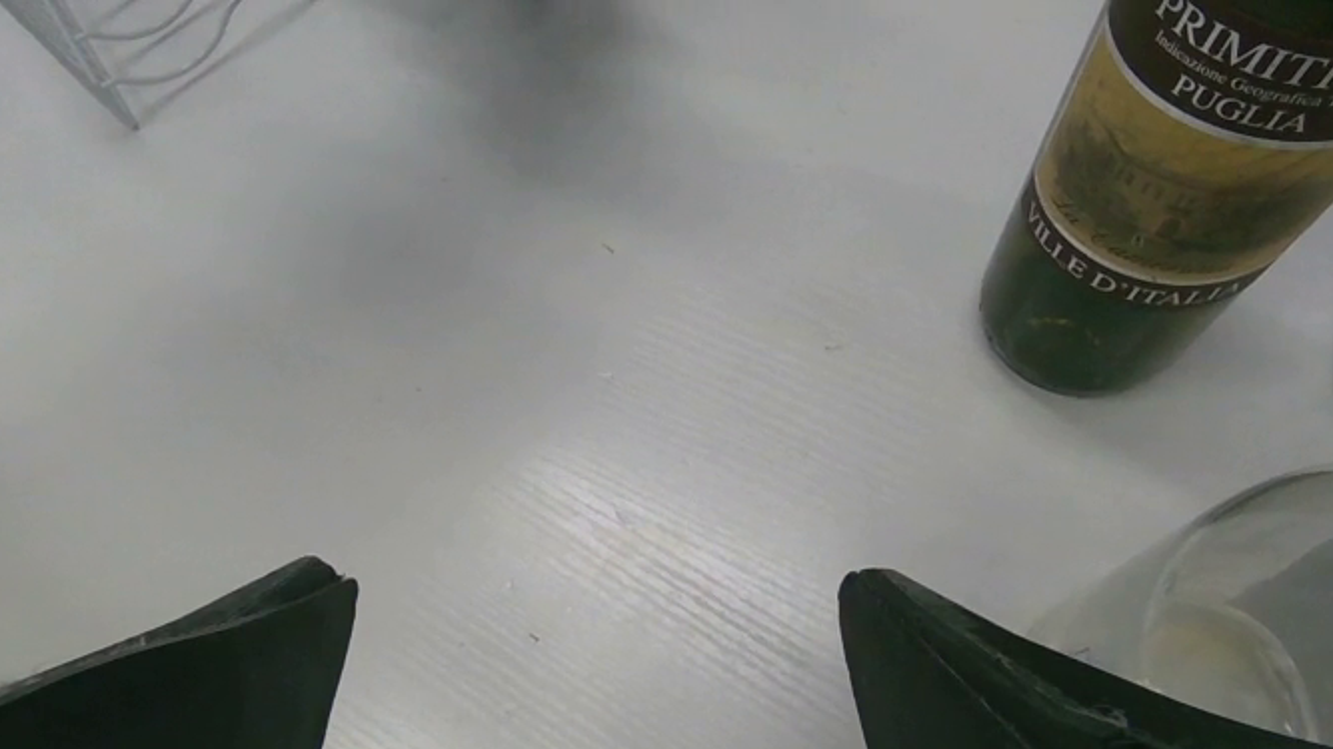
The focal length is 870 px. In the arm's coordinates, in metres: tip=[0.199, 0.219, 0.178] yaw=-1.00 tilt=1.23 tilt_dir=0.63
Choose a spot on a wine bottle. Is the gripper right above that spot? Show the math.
Wine bottle: pixel (1240, 100)
Spot straight below the gripper: (685, 692)
Offset right in the picture ≈ 0.136 m
Offset up in the picture ≈ 0.104 m
Picture right, in the arm's axes = (cos(yaw), sin(yaw)) = (cos(-1.00), sin(-1.00)) = (0.540, -0.841)
Picture up, in the arm's axes = (-sin(yaw), cos(yaw)) = (0.841, 0.540)
Move = offset right × picture right + offset up × picture up = 0.136 × (0.540, -0.841) + 0.104 × (0.841, 0.540) = (0.161, -0.058) m
Goal = tip + move = (0.199, 0.219) + (0.161, -0.058) = (0.360, 0.161) m
Length of the move = √(0.161² + (-0.058)²) = 0.171 m
Lined up (within 0.02 m)? 0.171 ≥ 0.02, so no
